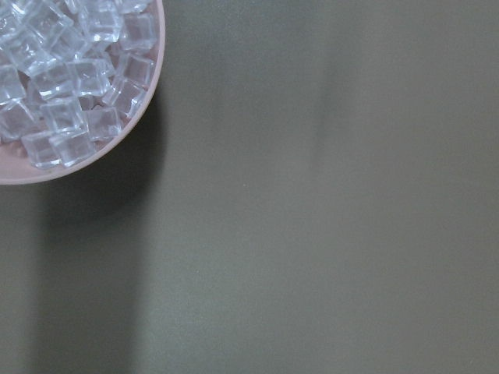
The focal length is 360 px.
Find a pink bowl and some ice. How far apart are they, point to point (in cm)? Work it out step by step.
Pink bowl: at (16, 169), depth ≈ 26.2 cm
Ice: at (73, 146), depth ≈ 25.9 cm
Difference in the image plane ≈ 4.6 cm
Depth difference = 26.2 - 25.9 = 0.3 cm
Distance = sqrt(difference in the image plane^2 + depth difference^2) = sqrt(4.6^2 + 0.3^2) = 4.6 cm
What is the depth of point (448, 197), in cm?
37.1
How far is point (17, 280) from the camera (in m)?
0.329
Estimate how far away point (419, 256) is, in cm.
37.2
